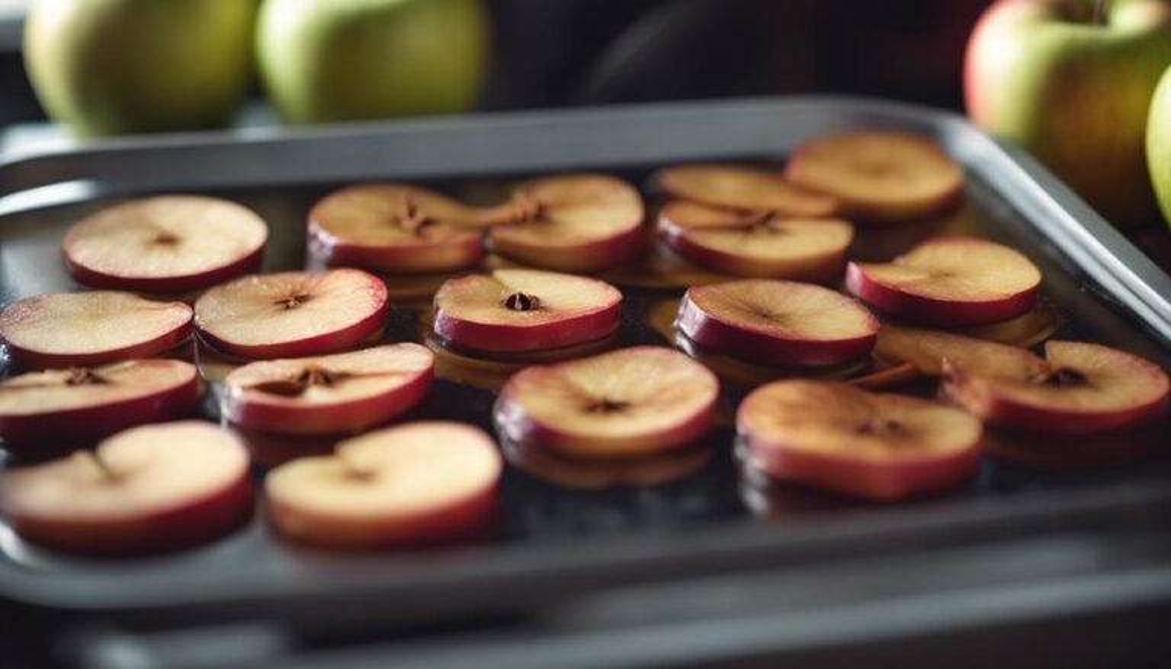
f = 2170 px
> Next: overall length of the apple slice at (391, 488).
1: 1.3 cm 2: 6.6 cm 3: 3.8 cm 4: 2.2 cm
2
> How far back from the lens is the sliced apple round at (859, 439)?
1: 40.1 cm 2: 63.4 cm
2
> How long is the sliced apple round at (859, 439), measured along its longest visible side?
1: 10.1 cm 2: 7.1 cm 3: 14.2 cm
2
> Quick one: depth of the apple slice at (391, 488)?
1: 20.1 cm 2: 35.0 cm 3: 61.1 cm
3
